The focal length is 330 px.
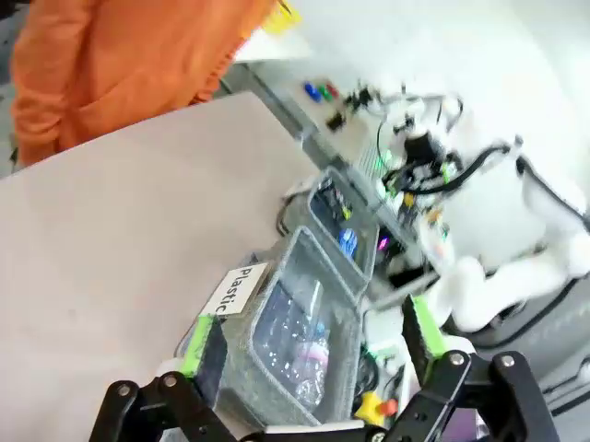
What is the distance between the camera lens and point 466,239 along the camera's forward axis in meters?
3.522

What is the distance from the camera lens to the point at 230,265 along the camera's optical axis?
0.534 meters

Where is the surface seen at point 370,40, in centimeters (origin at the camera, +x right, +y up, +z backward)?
(74.5, 186.4, -294.6)

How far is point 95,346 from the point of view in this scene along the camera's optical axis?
30.1cm

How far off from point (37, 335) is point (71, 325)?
44 millimetres

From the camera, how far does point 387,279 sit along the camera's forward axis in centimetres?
295.2

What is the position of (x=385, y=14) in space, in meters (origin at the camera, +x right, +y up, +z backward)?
(0.888, 2.097, -2.755)

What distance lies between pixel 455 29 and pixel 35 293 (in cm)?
359.3

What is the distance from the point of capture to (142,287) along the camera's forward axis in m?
0.390

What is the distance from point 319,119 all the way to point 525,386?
193.0 cm

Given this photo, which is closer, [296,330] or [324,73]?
[296,330]

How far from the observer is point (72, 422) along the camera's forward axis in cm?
23.4

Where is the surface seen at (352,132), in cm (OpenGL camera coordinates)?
(40.6, 67.5, -230.8)

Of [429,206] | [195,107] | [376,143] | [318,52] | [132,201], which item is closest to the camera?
[132,201]

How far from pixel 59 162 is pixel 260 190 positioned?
1.381ft

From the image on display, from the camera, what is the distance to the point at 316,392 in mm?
486

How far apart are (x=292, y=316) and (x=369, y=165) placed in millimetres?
1776

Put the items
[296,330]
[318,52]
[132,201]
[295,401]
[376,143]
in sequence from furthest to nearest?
1. [318,52]
2. [376,143]
3. [296,330]
4. [132,201]
5. [295,401]

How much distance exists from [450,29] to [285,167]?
2.946m

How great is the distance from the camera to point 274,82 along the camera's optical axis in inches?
134.26

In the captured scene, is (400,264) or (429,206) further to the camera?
(400,264)

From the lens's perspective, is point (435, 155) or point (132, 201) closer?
point (132, 201)

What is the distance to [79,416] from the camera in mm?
244
